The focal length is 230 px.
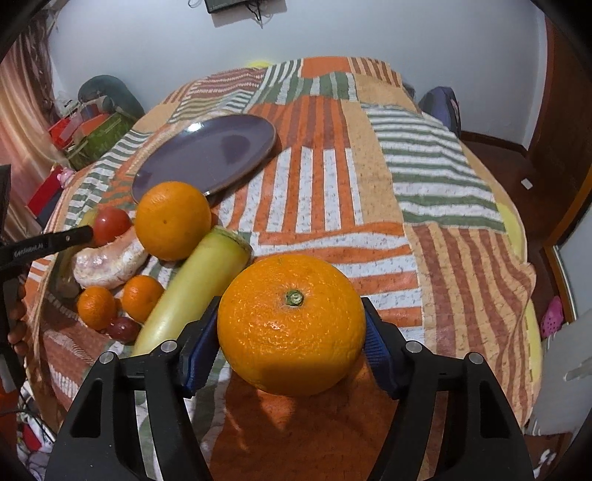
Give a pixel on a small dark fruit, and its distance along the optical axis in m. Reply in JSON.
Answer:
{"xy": [124, 328], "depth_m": 0.125}

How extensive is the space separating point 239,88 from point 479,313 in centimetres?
57.1

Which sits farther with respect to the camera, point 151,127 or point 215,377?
point 151,127

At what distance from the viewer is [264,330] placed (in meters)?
0.08

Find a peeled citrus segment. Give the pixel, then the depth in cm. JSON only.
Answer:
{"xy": [107, 264], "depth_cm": 15.5}

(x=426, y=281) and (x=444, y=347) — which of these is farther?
(x=426, y=281)

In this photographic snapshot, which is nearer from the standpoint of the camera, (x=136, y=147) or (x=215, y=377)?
(x=215, y=377)

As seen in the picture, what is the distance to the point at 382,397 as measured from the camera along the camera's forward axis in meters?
0.10

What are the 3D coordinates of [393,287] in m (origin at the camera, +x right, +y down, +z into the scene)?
(0.065, 0.026, 0.131)

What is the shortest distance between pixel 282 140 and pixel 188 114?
11.88 inches

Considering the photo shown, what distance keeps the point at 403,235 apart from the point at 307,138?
163 millimetres

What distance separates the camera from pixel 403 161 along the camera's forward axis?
8.14 inches

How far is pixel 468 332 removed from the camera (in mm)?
99

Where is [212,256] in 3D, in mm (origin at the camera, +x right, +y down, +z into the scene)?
(-50, 7, 141)

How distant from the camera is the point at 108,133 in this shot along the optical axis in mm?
1026

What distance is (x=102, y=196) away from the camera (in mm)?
274

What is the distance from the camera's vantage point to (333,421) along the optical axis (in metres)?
0.09

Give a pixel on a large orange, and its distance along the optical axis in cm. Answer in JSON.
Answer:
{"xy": [292, 325], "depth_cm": 7.6}

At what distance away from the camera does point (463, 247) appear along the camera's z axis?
0.14m

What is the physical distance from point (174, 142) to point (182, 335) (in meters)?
0.31
